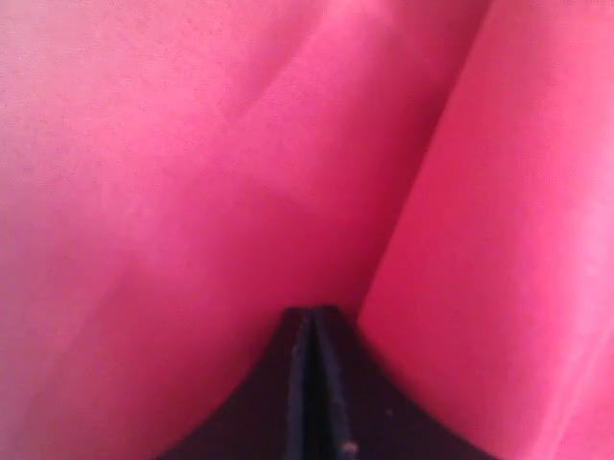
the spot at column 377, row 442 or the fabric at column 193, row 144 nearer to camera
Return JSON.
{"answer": "spot at column 377, row 442"}
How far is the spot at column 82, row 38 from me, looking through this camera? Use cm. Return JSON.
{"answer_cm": 9.7}
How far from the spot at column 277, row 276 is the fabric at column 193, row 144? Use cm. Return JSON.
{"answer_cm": 3.7}
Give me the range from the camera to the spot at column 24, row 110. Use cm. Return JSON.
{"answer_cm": 9.7}
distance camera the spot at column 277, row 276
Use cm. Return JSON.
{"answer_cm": 11.4}
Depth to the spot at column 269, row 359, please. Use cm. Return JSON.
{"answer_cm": 9.0}
